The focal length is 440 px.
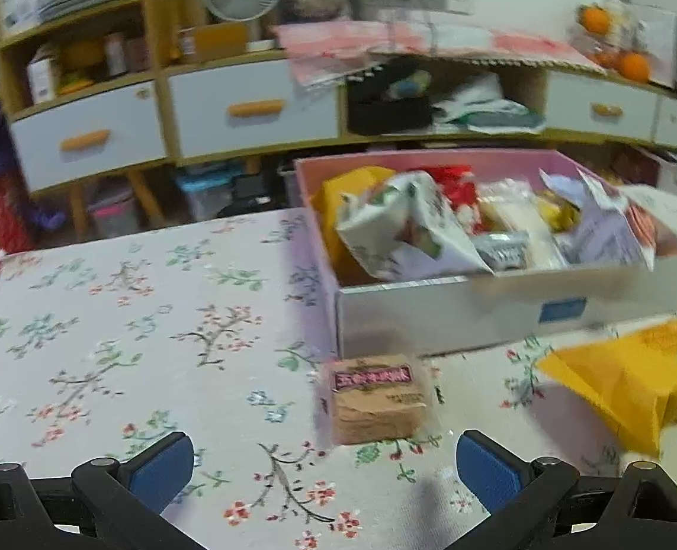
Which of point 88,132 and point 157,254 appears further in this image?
point 88,132

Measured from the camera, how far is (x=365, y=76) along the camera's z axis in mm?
923

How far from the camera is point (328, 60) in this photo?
2.910ft

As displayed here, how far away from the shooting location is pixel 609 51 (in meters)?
1.112

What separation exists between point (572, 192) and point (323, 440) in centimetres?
25.4

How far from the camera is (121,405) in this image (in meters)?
0.204

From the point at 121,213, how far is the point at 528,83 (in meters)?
1.112

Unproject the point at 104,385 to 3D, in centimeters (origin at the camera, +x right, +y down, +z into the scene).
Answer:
(-13.0, 5.9, 21.6)

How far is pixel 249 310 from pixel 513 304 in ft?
0.504

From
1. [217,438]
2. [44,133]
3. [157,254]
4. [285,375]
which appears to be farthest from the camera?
[44,133]

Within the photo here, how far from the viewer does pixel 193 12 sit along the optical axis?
87.7 cm

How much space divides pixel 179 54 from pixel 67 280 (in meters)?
0.774

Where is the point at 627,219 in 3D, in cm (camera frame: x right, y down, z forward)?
(16.5, -3.7, 21.4)

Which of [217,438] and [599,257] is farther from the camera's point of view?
[599,257]

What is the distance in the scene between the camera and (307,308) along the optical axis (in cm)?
26.6

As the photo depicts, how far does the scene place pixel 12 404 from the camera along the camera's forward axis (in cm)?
20.1

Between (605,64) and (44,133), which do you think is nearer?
(44,133)

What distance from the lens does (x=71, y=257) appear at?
33.8cm

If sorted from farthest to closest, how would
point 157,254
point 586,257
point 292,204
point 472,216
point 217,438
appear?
point 292,204
point 157,254
point 472,216
point 586,257
point 217,438

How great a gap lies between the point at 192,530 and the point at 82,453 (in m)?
0.075

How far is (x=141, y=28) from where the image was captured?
898mm

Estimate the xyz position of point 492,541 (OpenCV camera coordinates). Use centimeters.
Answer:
(2.6, 4.3, 6.0)

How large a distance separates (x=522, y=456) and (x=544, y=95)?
1.108m
